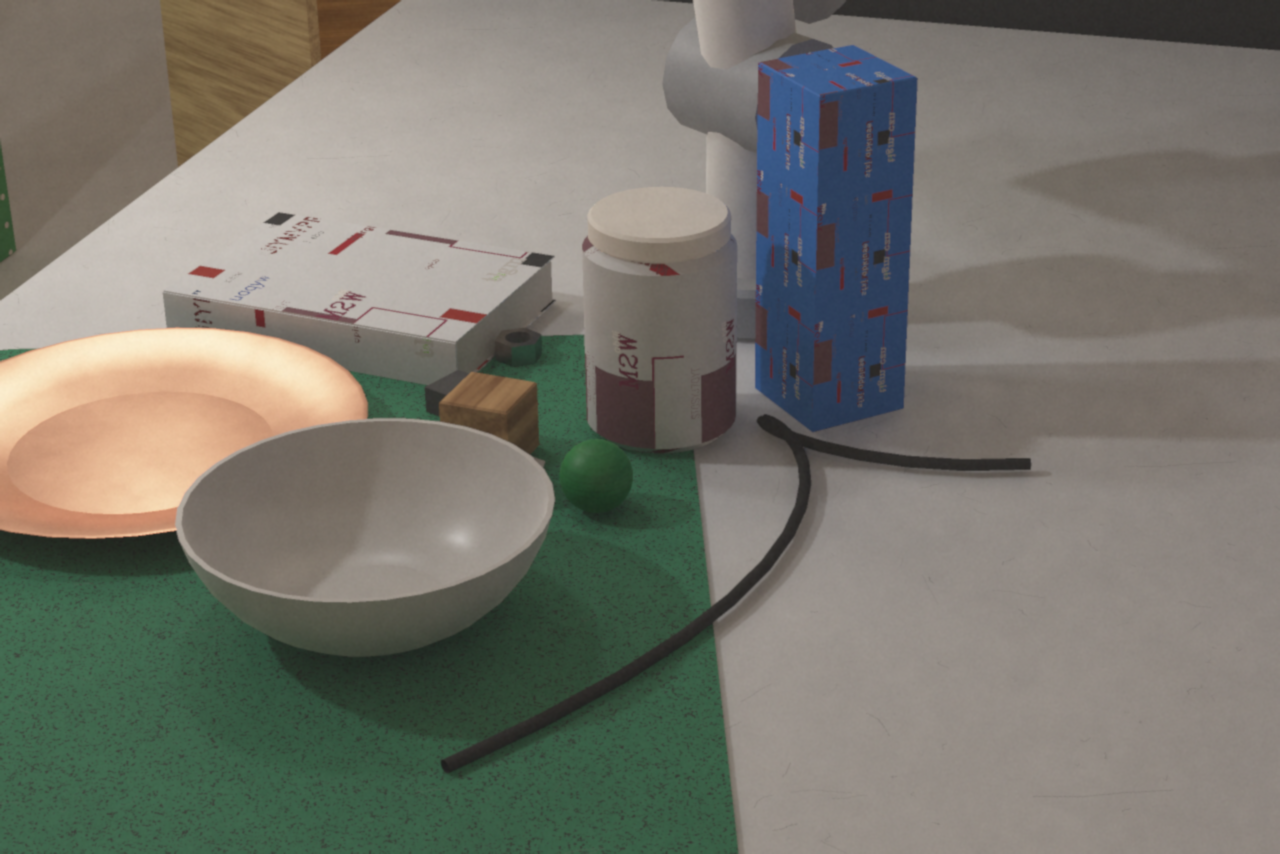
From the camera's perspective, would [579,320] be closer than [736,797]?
No

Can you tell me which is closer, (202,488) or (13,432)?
(202,488)

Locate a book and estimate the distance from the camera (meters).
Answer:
(366, 295), 1.470 meters

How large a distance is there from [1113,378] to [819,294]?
21.4cm

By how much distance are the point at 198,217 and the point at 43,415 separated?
1.070 ft

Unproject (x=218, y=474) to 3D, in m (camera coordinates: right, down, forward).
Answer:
(-0.215, 0.024, 1.209)

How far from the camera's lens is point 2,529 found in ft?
4.057

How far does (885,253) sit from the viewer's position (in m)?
1.343

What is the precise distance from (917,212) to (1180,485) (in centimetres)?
41.7

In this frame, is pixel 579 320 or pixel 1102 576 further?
pixel 579 320

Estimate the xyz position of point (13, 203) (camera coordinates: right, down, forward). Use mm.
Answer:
(-885, -316, 3347)

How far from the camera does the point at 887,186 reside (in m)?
1.325

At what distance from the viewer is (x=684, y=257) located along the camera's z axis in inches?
50.83

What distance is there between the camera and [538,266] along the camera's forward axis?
1.507 m

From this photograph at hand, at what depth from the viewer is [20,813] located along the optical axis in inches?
41.37

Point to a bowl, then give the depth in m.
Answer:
(366, 532), 1.246 m

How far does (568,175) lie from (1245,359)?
534mm

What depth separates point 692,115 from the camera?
4.774 ft

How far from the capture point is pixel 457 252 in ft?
5.015
